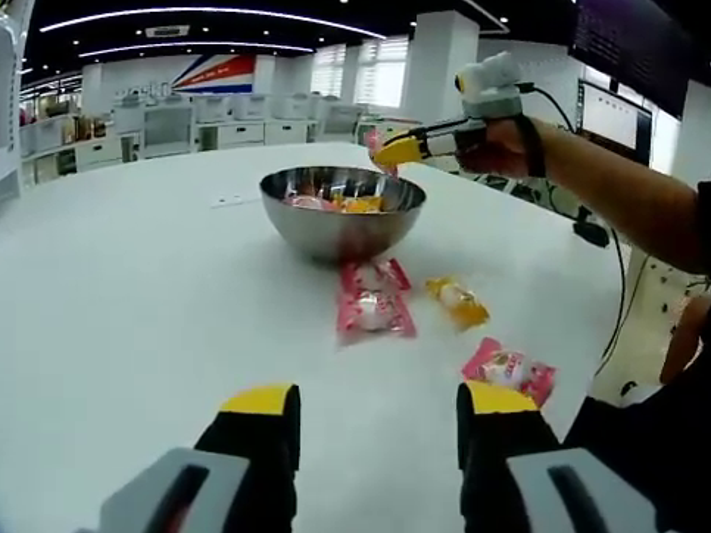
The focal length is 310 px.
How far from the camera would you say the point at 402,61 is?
15.583 feet

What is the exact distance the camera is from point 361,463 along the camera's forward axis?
0.167 m

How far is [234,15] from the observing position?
404.3cm

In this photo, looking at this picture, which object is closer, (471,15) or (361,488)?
(361,488)

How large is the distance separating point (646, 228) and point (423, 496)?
0.363 metres

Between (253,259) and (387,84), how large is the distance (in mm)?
5827

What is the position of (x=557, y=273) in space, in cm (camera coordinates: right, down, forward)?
(30.5, 1.6, 40.2)

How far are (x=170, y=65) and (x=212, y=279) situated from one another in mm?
8333

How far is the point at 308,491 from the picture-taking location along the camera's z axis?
14.6cm

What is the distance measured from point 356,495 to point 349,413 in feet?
0.208

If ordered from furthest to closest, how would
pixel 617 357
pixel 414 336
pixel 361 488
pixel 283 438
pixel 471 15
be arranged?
pixel 471 15
pixel 617 357
pixel 414 336
pixel 361 488
pixel 283 438

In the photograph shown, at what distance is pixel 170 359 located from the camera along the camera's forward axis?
0.216 meters

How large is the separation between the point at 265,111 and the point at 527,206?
225.8 cm

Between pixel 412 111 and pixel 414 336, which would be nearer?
pixel 414 336

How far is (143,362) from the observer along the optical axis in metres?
0.206

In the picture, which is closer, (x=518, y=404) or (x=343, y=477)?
(x=518, y=404)

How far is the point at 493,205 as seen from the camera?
0.679m

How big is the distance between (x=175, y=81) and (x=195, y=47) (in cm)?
97.9

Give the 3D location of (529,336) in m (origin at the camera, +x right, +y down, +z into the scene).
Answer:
(0.176, 0.076, 0.278)

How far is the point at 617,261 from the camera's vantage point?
45.7cm

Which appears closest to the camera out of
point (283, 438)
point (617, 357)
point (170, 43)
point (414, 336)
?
point (283, 438)

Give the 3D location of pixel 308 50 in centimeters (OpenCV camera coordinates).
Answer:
(-114.1, -469.3, 559.6)

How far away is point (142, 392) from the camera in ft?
0.595
